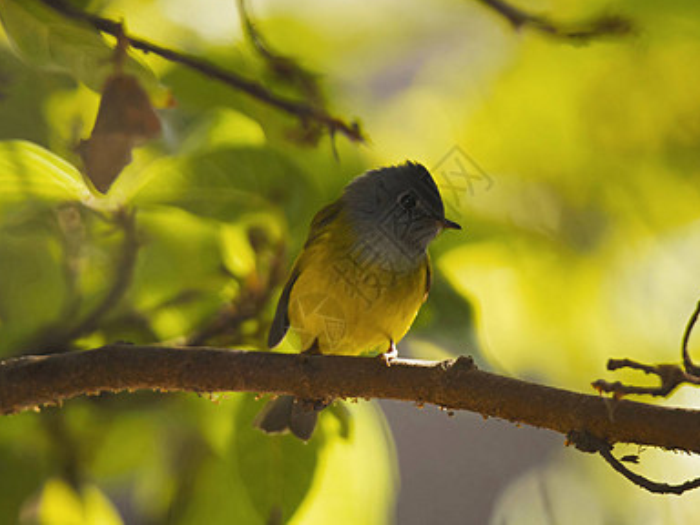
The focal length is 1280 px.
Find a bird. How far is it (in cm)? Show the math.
Location: (358, 277)
Edge pixels: (274, 431), (420, 164)
Size in pixels = sqrt((420 - 274)^2 + (431 - 164)^2) = 304 px
Physical size: about 11.8 cm
Depth = focal length * physical size / size in pixels = 1280 * 11.8 / 304 = 49.7 cm
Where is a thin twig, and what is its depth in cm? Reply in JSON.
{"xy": [627, 473], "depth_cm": 39.3}
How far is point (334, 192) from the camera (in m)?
0.493
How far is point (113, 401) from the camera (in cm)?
54.9
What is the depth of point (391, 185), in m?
0.466
